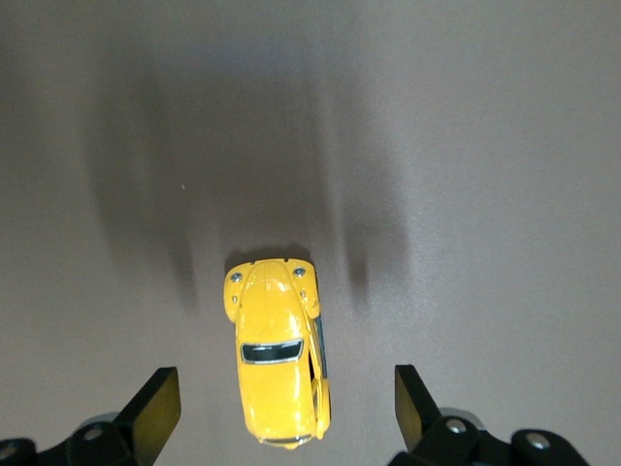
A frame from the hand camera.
| real distance the point at (213, 448) to the point at (121, 399) | 6.1cm |
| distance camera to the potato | Potato not visible |
| can see the yellow beetle car | True |
